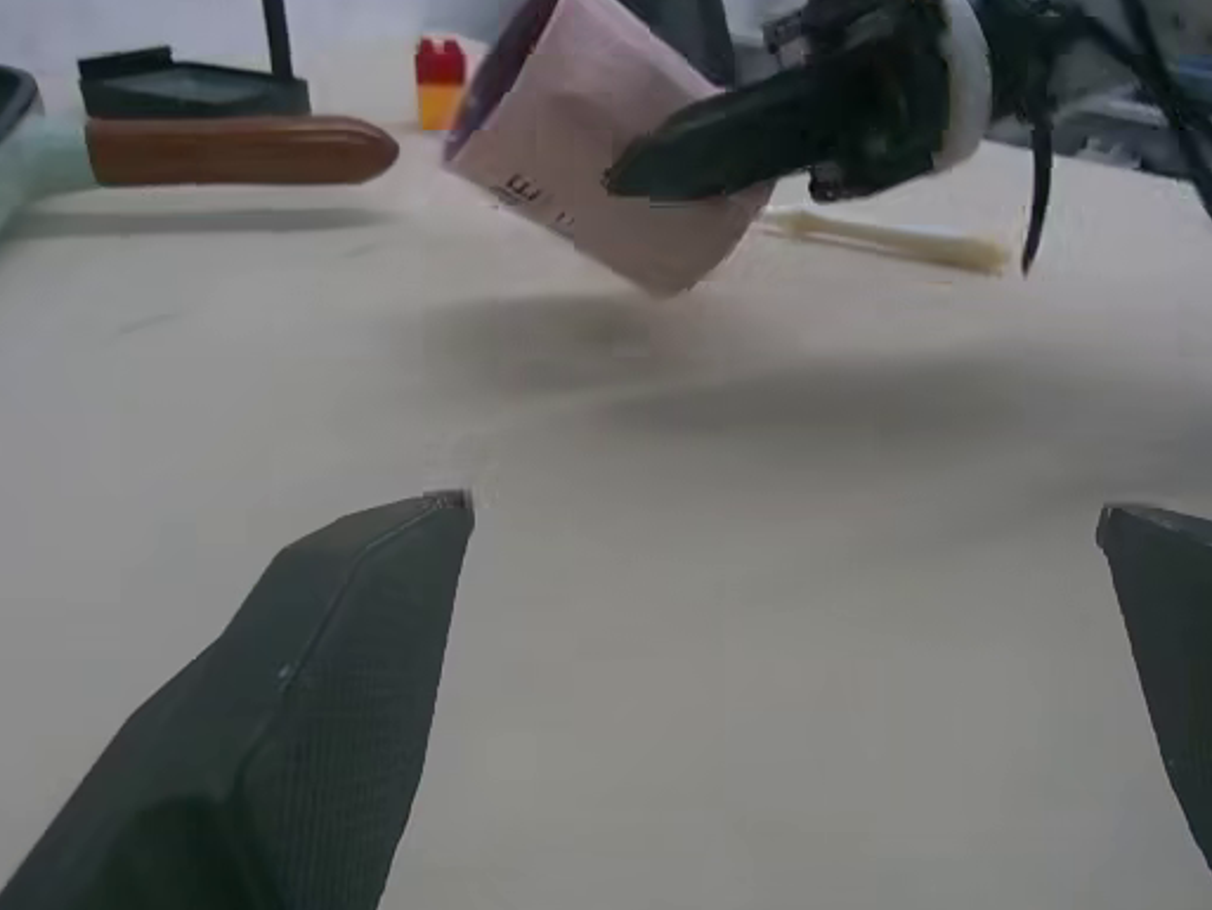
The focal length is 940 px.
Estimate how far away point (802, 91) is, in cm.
30.5
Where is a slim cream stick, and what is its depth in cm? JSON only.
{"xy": [889, 244], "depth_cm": 50.5}
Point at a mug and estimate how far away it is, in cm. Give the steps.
Location: (603, 161)
Endpoints: (558, 235), (677, 50)
Apparent span = √((677 - 558)² + (235 - 50)²) = 220 px
True span ≈ 7.7 cm
Depth = focal length · true span / apparent span = 940 · 7.7 / 220 = 32.9 cm
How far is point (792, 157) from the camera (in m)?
0.32
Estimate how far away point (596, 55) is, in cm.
30.7
